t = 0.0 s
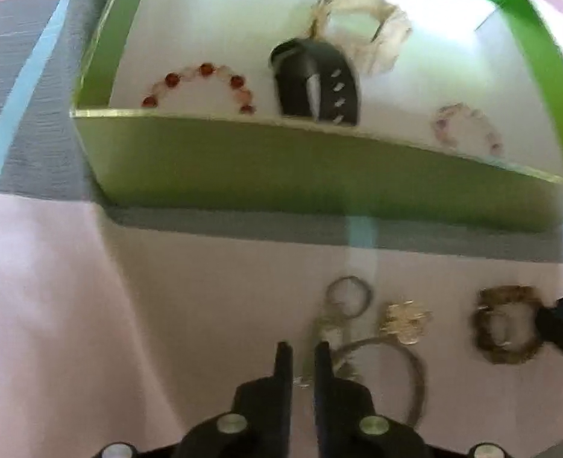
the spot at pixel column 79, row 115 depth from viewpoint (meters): 0.09
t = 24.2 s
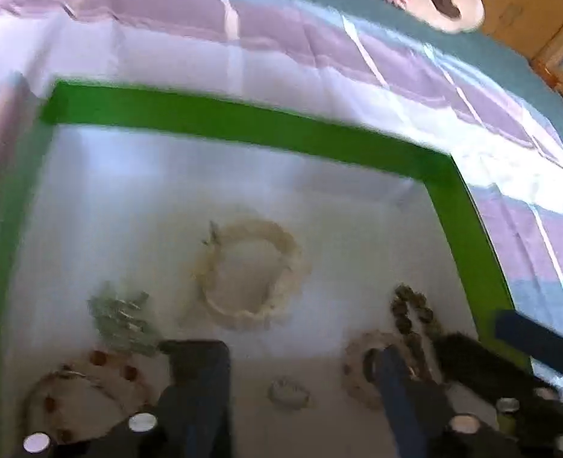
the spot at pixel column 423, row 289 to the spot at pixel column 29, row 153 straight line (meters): 0.28
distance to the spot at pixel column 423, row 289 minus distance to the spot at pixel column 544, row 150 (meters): -0.33
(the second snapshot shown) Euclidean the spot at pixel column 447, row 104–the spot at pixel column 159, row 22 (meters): 0.41
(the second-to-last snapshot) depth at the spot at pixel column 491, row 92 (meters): 0.25
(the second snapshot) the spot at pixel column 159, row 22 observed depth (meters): 0.36
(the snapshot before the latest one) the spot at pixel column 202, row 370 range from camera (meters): 0.14
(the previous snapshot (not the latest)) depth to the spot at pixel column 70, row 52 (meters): 0.17
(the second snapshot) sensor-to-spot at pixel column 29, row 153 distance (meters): 0.15
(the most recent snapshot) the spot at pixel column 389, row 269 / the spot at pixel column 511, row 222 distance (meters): 0.21
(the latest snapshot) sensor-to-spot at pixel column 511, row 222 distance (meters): 0.37
